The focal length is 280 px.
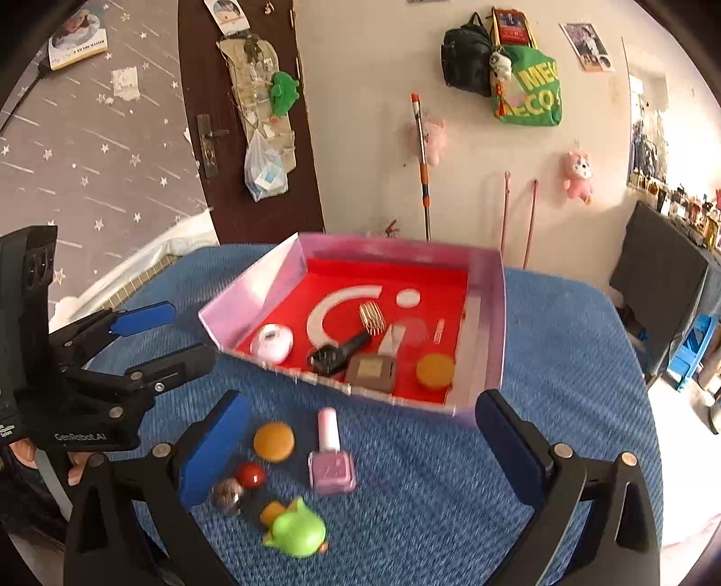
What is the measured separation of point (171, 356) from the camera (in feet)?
0.407

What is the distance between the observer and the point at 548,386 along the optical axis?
233 mm

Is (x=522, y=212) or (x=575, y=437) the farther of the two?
(x=522, y=212)

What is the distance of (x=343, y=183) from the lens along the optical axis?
57.50 inches

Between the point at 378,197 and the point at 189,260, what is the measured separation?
111.0cm

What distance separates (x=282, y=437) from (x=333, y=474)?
5.8 centimetres

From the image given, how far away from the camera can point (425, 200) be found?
1.209 meters

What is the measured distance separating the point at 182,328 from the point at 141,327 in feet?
0.783

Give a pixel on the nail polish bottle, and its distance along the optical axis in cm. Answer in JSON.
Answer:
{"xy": [331, 455], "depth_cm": 19.8}

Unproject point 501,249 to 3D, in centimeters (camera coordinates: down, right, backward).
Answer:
(-34.0, 74.8, -131.8)

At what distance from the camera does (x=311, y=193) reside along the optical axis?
1.491 meters

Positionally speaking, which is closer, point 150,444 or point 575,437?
point 575,437

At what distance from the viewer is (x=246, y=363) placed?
29.9 cm

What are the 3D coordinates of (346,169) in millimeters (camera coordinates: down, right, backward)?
(-804, -84, -1398)

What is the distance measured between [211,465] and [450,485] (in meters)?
0.183

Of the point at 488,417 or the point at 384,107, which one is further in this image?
the point at 384,107

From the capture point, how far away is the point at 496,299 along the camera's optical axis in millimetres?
300

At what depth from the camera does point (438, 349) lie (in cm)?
29.5
